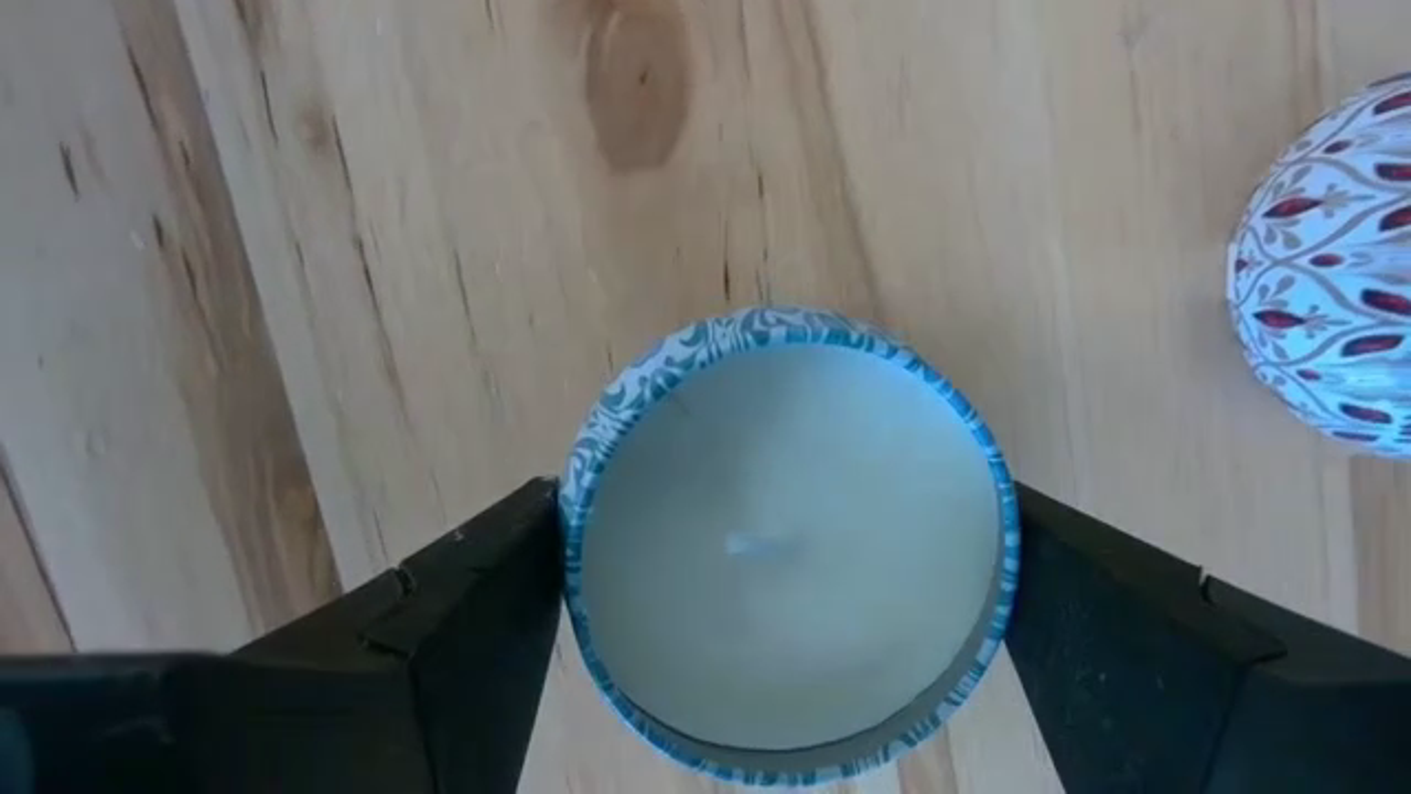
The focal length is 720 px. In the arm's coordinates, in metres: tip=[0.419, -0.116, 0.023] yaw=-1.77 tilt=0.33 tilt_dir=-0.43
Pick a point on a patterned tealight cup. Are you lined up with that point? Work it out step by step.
Patterned tealight cup: pixel (790, 510)
Where the gripper would land: (775, 528)
Error right in the image ≈ 0.000 m
Error up in the image ≈ 0.005 m
Image right, in the arm's axes = (cos(yaw), sin(yaw)) = (cos(-1.77), sin(-1.77)) = (-0.198, -0.980)
Image up, in the arm's axes = (-sin(yaw), cos(yaw)) = (0.980, -0.198)
Move = error right · image right + error up · image up = 0.000 · (-0.198, -0.980) + 0.005 · (0.980, -0.198) = (0.005, -0.001) m
New position = tip + move = (0.419, -0.116) + (0.005, -0.001) = (0.424, -0.117) m
Distance to move = √(0.005² + (-0.001)²) = 0.005 m
Lined up (within 0.02 m)? 0.005 < 0.02, so yes
